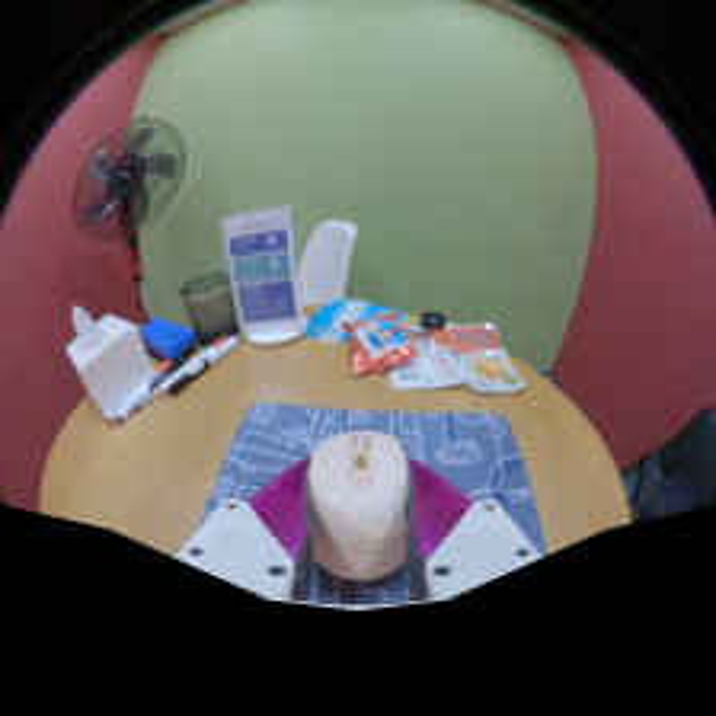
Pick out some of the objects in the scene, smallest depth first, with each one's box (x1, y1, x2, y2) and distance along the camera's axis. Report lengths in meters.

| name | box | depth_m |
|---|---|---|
| blue patterned mat | [201, 403, 547, 604] | 0.255 |
| white sign stand | [224, 205, 307, 345] | 0.348 |
| blue box | [141, 320, 195, 361] | 0.357 |
| white food pouch | [463, 348, 527, 393] | 0.367 |
| red snack packet | [342, 313, 416, 374] | 0.374 |
| marker pen | [160, 336, 240, 396] | 0.386 |
| red snack packet | [448, 323, 502, 355] | 0.420 |
| blue plastic packet | [307, 297, 406, 342] | 0.473 |
| white chair | [300, 221, 358, 304] | 0.838 |

